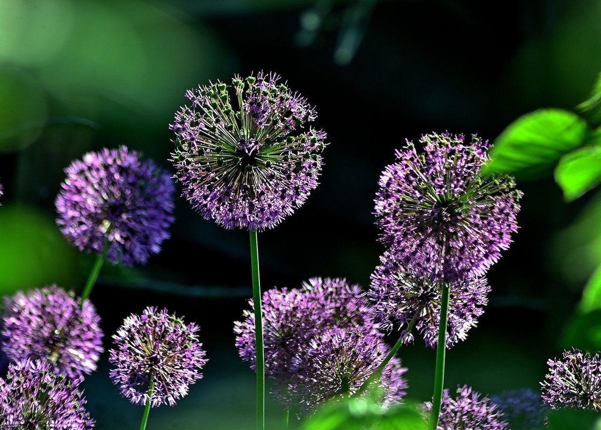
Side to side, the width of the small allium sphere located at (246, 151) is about 10 centimeters.
